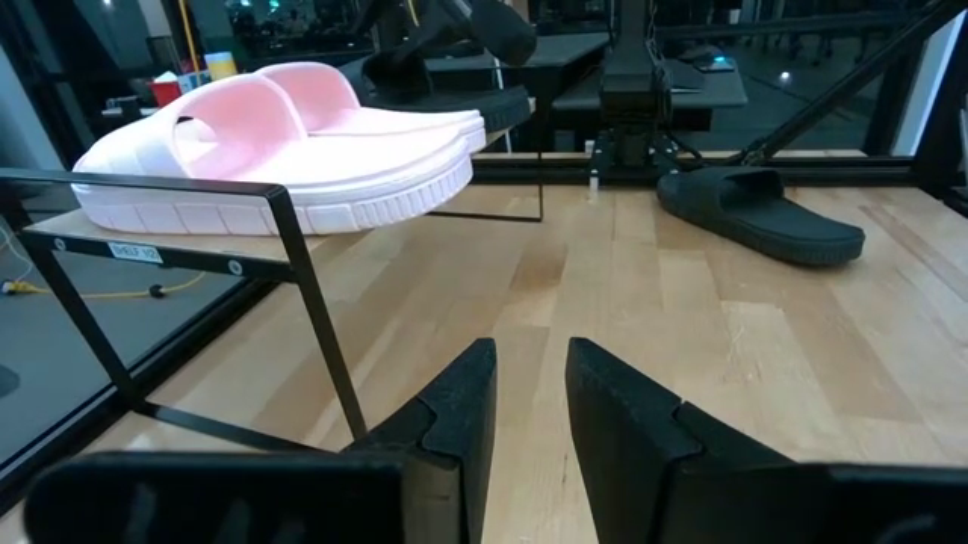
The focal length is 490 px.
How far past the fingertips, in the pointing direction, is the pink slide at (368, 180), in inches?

The fingertips would come level with the pink slide at (368, 180) after a forward move of 4.9 in.

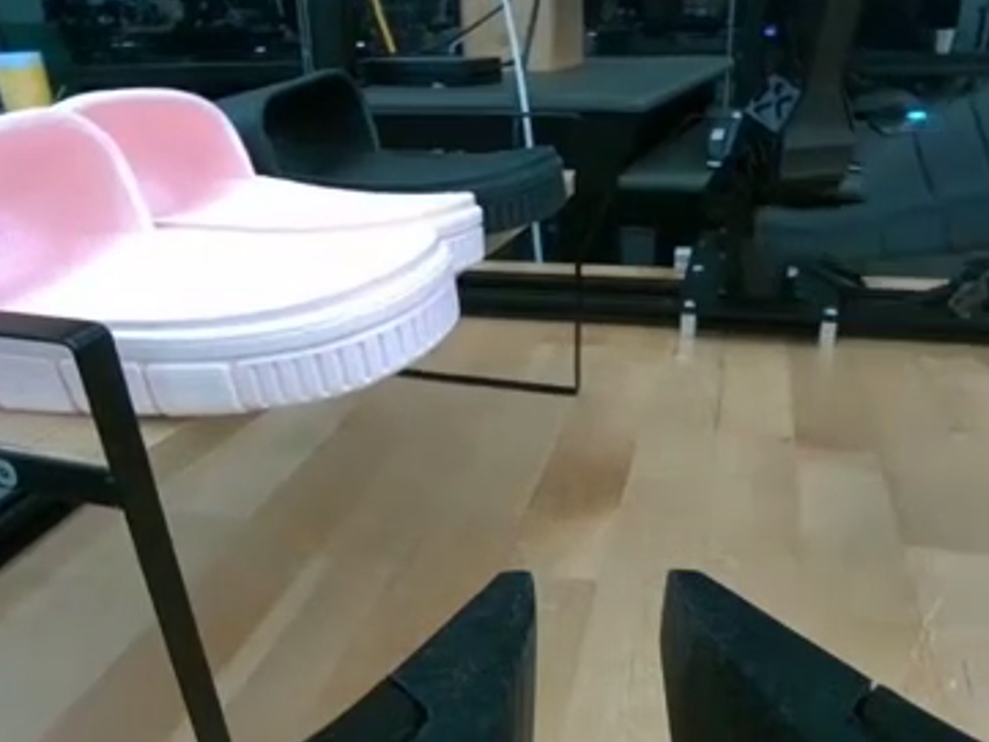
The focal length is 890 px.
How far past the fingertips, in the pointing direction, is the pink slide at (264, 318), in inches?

The fingertips would come level with the pink slide at (264, 318) after a forward move of 4.6 in.

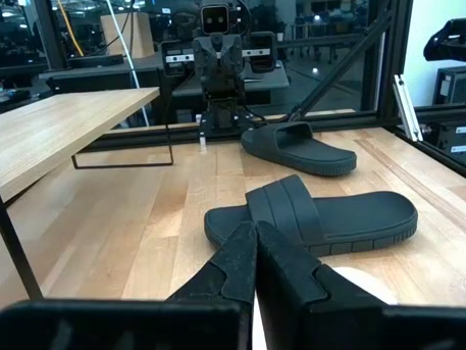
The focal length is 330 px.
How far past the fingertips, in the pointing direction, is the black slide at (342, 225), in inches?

The fingertips would come level with the black slide at (342, 225) after a forward move of 8.7 in.

